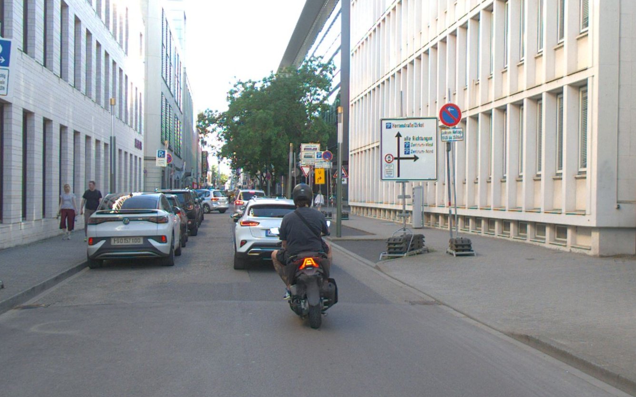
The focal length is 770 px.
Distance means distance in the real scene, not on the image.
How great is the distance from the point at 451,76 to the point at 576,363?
22289mm

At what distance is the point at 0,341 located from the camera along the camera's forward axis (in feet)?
28.9

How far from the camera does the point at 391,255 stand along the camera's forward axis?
1954 cm

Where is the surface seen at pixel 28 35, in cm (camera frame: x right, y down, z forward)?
(-845, -455, 2291)

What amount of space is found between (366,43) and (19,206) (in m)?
29.4

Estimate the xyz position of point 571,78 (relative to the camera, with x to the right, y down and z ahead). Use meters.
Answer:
(6.12, -2.76, 18.33)

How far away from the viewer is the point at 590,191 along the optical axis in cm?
1731

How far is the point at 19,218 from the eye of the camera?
21.2 m

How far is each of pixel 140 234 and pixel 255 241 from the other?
2570mm

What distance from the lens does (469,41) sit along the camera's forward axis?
26341 millimetres

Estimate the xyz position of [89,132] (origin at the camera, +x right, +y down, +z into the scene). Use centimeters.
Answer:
(-931, -259, 3189)

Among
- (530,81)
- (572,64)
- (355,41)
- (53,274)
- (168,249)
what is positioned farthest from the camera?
(355,41)

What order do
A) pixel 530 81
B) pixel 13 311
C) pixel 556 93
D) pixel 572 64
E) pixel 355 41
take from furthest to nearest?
pixel 355 41 → pixel 530 81 → pixel 556 93 → pixel 572 64 → pixel 13 311

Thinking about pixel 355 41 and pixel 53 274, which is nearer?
pixel 53 274

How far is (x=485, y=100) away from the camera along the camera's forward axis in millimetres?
24996

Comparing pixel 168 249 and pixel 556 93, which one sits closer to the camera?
pixel 168 249

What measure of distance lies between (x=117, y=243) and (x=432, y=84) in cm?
1829

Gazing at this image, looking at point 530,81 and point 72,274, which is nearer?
point 72,274

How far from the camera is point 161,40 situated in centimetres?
6564

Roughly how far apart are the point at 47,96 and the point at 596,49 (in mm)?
16397

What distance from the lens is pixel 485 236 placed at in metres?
24.5

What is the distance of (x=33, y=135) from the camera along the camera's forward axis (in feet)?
75.4

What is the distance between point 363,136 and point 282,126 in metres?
21.0
